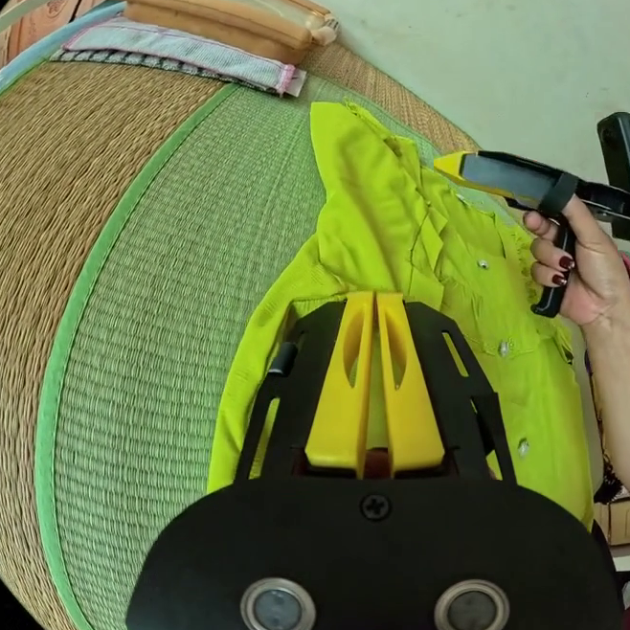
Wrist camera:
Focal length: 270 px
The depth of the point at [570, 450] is 30.5 centimetres.
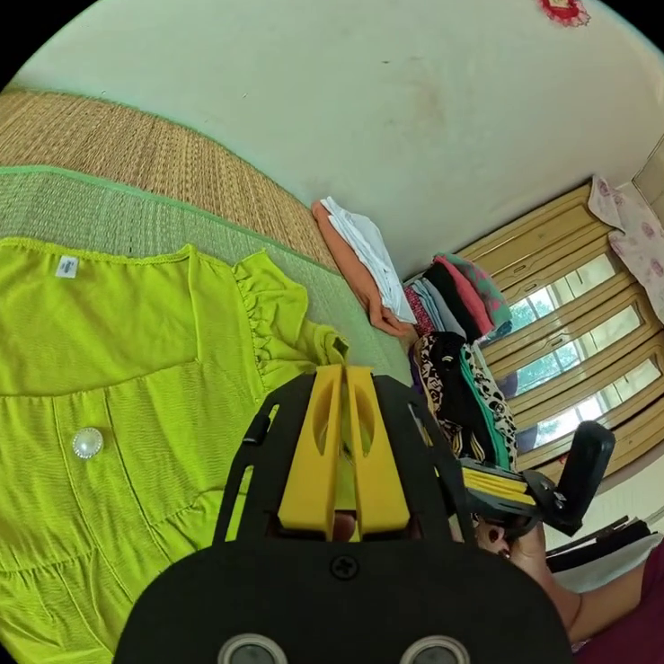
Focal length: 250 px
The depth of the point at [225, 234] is 35.0 centimetres.
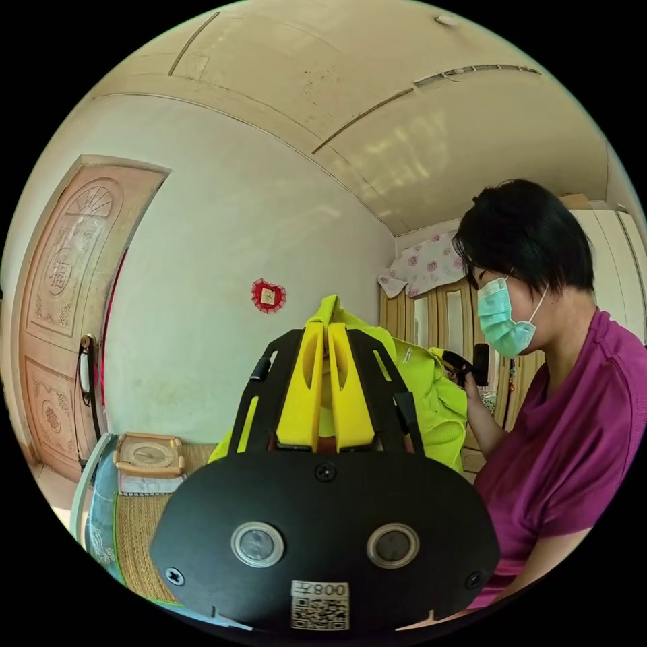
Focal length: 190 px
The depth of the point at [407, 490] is 4.1 centimetres.
